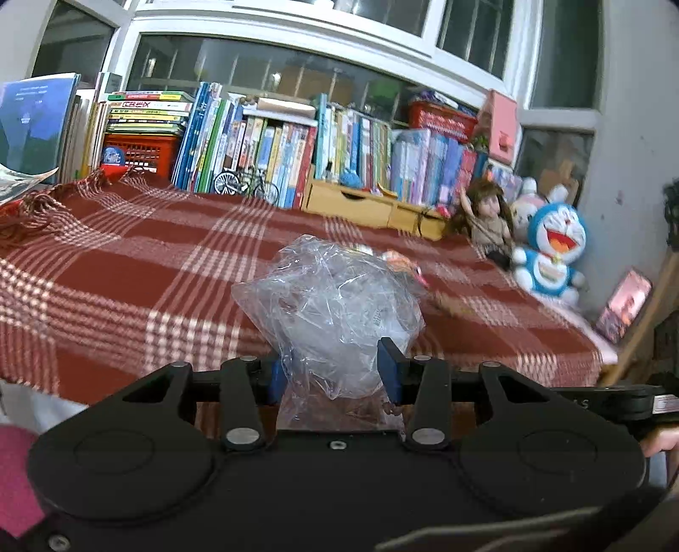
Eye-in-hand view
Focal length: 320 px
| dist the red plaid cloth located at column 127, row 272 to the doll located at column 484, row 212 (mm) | 840 |
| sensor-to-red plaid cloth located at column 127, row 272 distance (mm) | 279 |
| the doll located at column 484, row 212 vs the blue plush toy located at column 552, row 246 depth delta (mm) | 171 |
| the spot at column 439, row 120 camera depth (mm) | 867 |
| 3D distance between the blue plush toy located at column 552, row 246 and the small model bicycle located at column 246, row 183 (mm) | 801 |
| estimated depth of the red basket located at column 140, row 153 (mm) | 668 |
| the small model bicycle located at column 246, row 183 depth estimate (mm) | 805 |
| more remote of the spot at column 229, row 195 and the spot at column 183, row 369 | spot at column 229, row 195 |
